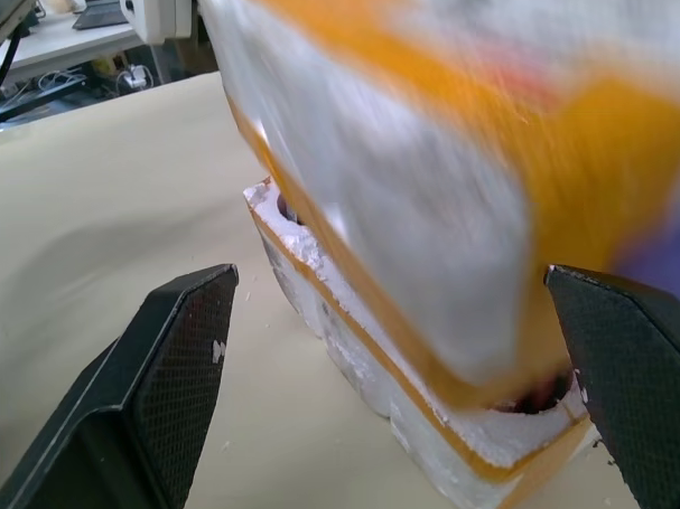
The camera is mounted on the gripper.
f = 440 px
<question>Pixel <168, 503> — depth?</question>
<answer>Pixel <168, 503> sits about 6.6 centimetres away.</answer>
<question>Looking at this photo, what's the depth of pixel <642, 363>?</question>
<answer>Approximately 7.0 centimetres.</answer>
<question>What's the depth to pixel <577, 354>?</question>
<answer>8.9 centimetres.</answer>
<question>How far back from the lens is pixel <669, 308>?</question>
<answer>It's 7.3 centimetres away.</answer>
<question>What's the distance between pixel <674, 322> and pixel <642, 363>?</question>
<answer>Somewhere around 0.8 centimetres.</answer>
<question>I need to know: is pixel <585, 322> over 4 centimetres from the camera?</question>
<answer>Yes</answer>
